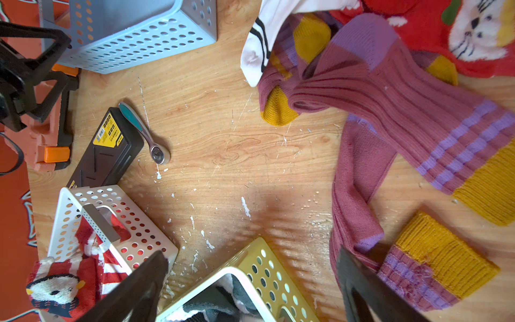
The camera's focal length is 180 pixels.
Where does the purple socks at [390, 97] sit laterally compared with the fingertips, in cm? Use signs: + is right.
+11.6
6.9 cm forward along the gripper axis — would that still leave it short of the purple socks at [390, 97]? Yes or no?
Yes.
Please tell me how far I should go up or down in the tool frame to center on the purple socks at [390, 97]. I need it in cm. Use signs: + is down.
-6.2
